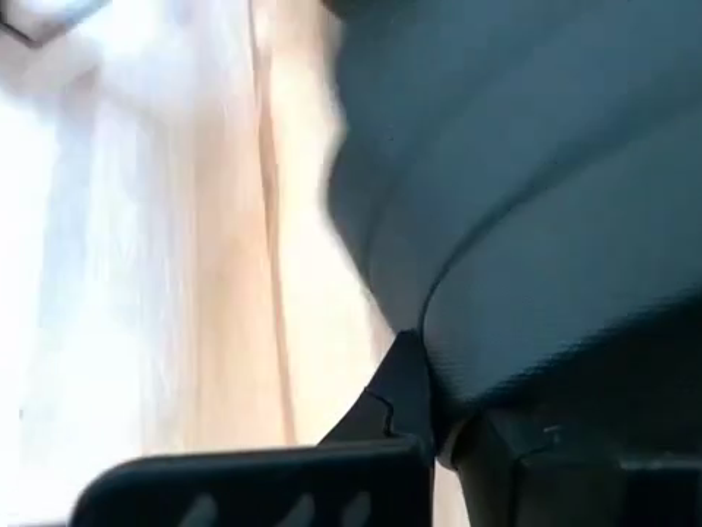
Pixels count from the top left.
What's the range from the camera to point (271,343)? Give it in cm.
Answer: That's 21.4 centimetres.
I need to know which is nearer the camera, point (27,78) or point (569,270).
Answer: Looks like point (569,270).
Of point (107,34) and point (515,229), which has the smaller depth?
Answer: Point (515,229) is closer.
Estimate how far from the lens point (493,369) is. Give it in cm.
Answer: 7.8 centimetres.
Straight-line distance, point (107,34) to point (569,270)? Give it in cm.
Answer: Somewhere around 40.0 centimetres.
